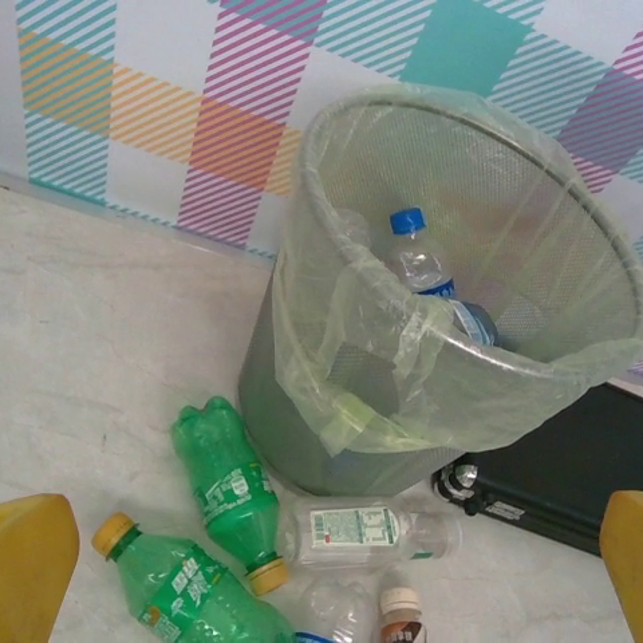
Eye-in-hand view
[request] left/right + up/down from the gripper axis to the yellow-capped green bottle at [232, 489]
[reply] left by 0.079m and down by 0.224m
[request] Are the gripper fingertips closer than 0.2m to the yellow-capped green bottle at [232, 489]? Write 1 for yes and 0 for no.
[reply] 0
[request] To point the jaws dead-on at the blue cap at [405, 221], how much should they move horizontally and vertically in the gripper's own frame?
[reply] right by 0.066m and down by 0.056m
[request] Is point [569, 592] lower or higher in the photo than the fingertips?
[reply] lower
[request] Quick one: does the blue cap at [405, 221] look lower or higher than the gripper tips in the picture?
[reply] higher
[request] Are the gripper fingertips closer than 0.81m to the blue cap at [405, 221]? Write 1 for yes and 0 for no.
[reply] 1
